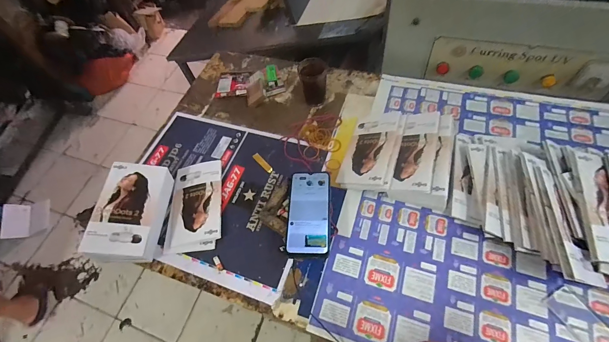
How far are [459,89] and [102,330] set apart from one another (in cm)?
154.3

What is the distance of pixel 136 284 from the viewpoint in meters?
1.263

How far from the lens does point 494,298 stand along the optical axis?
0.460 meters

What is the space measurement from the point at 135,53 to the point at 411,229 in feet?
6.872

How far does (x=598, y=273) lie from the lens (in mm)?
436

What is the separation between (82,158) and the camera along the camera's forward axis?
165.2 cm

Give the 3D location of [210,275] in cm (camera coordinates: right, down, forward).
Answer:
(-17.0, 18.9, 52.3)

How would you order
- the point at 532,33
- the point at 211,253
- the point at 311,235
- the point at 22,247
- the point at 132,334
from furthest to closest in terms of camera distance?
the point at 22,247
the point at 132,334
the point at 532,33
the point at 211,253
the point at 311,235

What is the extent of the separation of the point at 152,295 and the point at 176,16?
7.015 ft

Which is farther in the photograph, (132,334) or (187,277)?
(132,334)

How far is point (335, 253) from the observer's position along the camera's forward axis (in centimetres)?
52.3

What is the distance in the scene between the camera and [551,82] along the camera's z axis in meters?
0.665

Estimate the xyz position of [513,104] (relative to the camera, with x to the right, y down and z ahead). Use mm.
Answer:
(463, -149, 641)

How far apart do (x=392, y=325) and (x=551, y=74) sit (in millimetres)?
658

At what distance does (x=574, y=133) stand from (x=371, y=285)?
1.722 ft

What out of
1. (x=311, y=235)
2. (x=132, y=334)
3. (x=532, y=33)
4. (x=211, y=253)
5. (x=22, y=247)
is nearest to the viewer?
(x=311, y=235)

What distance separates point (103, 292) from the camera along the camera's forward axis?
1277 millimetres

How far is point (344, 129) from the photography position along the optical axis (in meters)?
0.659

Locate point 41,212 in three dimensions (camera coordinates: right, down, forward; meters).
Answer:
(-1.385, 0.221, 1.521)

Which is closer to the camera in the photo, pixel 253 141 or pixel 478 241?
pixel 478 241

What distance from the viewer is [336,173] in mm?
600

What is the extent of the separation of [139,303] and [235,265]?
0.980m

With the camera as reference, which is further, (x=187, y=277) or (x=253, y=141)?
(x=253, y=141)
